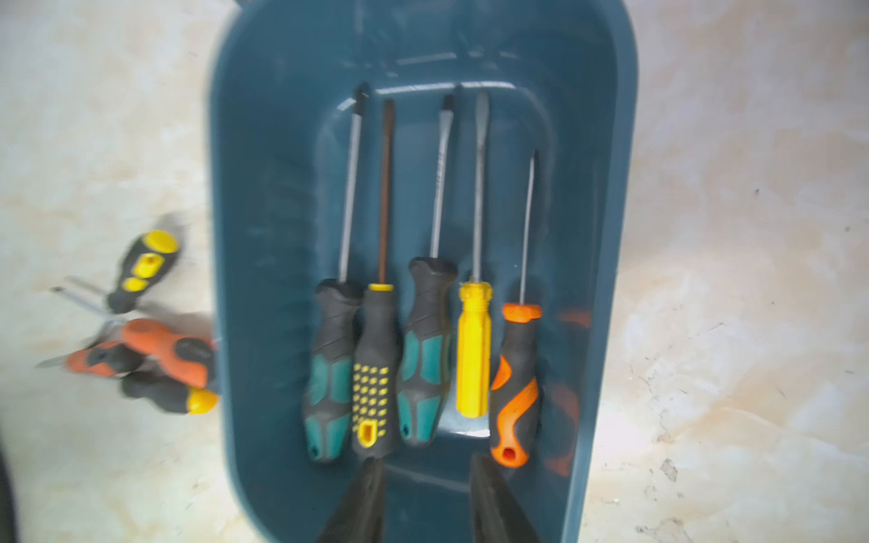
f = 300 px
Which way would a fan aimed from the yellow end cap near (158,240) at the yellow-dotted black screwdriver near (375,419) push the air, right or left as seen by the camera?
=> right
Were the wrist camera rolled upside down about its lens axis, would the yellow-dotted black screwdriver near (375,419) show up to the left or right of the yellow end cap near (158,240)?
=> left
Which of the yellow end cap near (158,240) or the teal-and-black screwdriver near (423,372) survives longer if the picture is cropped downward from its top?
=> the teal-and-black screwdriver
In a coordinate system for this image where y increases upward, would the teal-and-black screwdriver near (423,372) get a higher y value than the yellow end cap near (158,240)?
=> no
